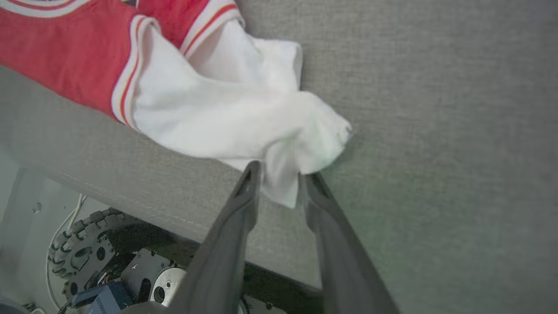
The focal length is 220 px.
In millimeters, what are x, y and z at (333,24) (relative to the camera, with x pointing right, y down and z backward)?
(29, -67, -108)

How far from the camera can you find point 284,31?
0.12 metres

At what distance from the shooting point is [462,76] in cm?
8.8

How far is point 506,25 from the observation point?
3.20 inches

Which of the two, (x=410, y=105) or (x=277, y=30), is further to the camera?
(x=277, y=30)

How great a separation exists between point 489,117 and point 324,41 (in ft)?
0.27

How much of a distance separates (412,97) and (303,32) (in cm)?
6.4

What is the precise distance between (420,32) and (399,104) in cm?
3.3

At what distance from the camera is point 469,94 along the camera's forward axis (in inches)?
3.44

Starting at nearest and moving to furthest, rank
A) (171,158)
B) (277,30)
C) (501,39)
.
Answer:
(501,39)
(277,30)
(171,158)

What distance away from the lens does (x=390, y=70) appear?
0.325 ft

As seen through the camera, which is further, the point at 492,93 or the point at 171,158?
the point at 171,158

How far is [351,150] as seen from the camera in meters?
0.10

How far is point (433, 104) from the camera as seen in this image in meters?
0.09

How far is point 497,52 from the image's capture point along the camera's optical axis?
0.08 meters

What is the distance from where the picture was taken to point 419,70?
0.10 m

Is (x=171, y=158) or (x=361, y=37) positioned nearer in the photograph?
(x=361, y=37)

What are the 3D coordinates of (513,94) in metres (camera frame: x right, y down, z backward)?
(0.096, -0.024, -0.081)

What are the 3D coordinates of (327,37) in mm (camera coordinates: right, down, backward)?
(26, -60, -109)

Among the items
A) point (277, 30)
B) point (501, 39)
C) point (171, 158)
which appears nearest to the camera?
point (501, 39)

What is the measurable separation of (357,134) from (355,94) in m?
0.02

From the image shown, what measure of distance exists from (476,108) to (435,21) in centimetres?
4.2

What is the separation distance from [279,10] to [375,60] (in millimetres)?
60
